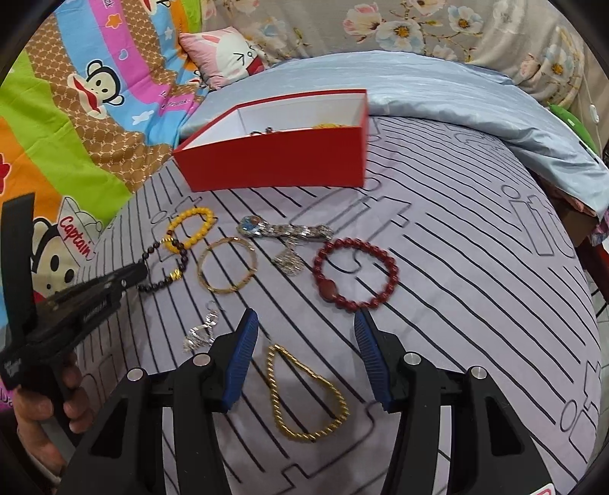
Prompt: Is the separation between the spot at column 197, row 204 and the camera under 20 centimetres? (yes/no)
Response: No

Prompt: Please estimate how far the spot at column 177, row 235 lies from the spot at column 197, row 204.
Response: 5.2 centimetres

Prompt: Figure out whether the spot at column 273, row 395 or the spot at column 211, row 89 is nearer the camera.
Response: The spot at column 273, row 395

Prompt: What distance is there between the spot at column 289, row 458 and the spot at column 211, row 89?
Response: 108.4 centimetres

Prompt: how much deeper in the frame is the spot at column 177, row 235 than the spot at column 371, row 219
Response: 3.8 centimetres

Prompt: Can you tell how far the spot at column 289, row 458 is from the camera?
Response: 9.8 centimetres

